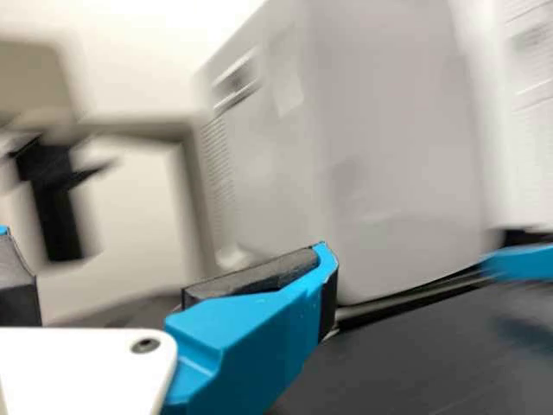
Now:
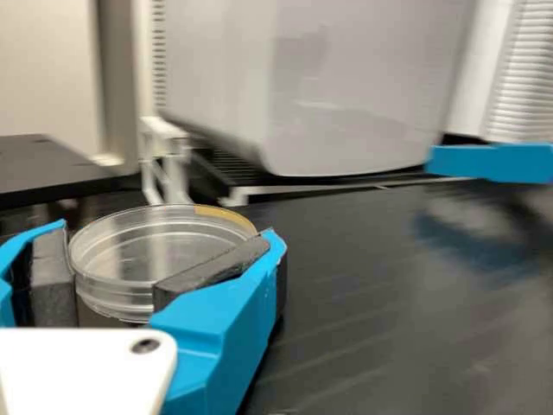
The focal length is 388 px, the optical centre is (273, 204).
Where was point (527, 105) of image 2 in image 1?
out of view
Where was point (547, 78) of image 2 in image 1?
out of view
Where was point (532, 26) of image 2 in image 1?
out of view
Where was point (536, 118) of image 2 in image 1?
out of view
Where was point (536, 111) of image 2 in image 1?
out of view
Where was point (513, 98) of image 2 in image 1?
out of view
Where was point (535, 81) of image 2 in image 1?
out of view
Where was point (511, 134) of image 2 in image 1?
out of view
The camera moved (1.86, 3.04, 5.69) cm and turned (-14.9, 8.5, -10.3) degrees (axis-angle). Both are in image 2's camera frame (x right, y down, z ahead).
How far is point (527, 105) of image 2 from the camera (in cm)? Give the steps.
Same point in image 1: out of view, so can't triangulate
Estimated depth ≈ 42.9 cm
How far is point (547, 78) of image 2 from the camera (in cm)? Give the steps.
Same point in image 1: out of view, so can't triangulate
Estimated depth ≈ 42.3 cm
